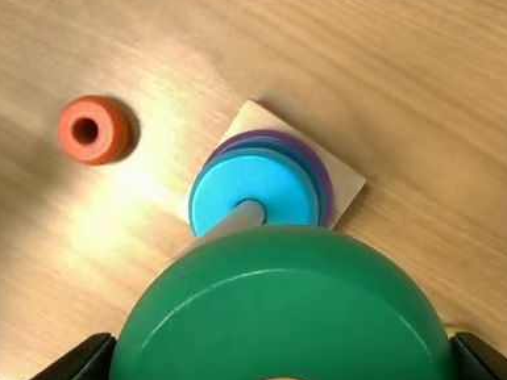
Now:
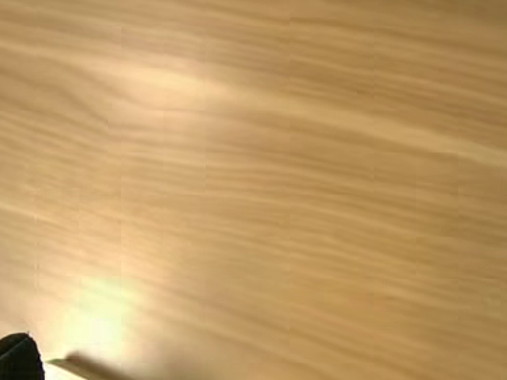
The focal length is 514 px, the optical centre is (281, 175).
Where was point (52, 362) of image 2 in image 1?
[249, 99]
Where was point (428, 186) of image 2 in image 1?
out of view
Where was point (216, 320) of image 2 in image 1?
[417, 95]
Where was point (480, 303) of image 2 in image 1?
out of view
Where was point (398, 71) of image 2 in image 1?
out of view
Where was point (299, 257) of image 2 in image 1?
out of view
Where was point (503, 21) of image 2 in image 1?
out of view
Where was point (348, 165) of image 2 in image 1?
out of view
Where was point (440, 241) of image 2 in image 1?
out of view
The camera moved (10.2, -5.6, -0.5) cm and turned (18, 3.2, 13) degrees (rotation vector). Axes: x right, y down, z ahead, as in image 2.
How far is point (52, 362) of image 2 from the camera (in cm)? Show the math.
Match in image 1: (249, 99)
Lens distortion: small
Without the rotation = (249, 99) rotated by (-18, -3.2, -13) degrees = (222, 273)
Disparity in x = 222 - 52 = 170 px
Pixels from centre = 222 - 281 = -59 px
Depth = (focal length * move right - pixels from centre * move ahead) / disparity = (514 * 10.2 - (-59) * (-0.5)) / 170 = (5242.8 - 29.5) / 170 = 5213.3 / 170 = 30.7 cm
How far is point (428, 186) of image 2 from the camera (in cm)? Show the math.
Match in image 1: out of view, so can't triangulate
Estimated depth ≈ 32.2 cm
